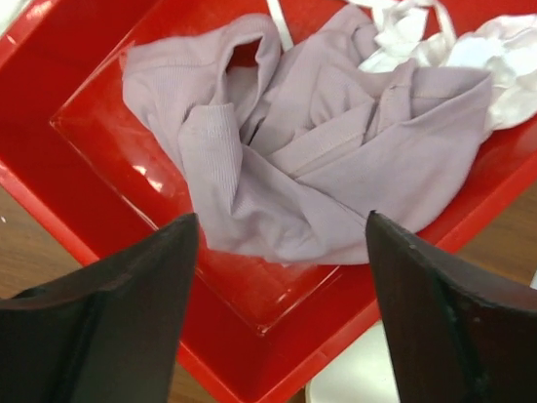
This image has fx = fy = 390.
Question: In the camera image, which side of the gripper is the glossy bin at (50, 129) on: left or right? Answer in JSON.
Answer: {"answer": "left"}

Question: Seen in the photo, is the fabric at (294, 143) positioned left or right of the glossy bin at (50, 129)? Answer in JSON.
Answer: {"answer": "right"}

